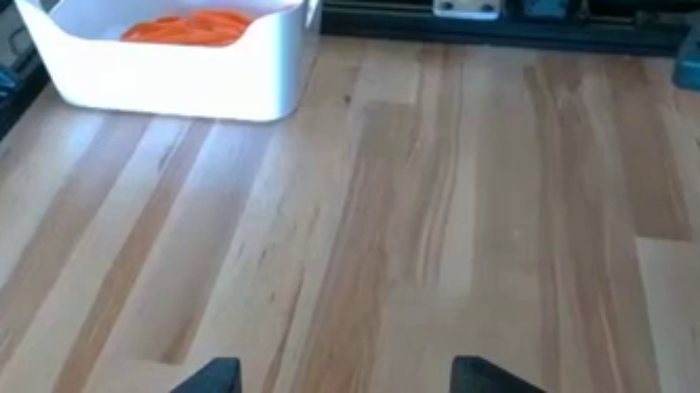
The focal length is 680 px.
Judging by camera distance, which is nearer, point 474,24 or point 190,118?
point 190,118

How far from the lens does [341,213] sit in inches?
15.93

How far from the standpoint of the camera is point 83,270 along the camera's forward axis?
1.201 ft

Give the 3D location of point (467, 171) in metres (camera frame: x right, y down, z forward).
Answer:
(0.072, -0.015, 0.435)

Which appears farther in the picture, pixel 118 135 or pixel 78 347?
pixel 118 135

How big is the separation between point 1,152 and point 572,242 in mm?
367

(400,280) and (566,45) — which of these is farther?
(566,45)

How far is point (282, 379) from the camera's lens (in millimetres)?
315

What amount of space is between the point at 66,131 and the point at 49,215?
8.7 cm

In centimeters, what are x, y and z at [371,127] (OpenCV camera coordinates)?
(1.3, -4.6, 47.0)

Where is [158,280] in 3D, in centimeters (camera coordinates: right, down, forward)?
(-10.4, 4.5, 36.0)

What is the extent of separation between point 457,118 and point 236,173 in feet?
0.51

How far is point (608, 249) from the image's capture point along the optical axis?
1.262ft

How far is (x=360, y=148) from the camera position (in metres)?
0.45

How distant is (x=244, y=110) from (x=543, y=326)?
241mm

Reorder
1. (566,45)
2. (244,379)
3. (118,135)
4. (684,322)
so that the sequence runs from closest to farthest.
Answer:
1. (244,379)
2. (684,322)
3. (118,135)
4. (566,45)

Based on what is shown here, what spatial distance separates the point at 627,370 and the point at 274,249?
7.46 inches

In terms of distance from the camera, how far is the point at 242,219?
399mm

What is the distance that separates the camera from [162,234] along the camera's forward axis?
388 mm

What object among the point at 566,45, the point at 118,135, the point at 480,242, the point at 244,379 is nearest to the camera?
the point at 244,379

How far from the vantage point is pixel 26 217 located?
397mm

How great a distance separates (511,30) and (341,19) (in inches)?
5.16

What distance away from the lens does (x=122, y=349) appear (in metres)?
0.33
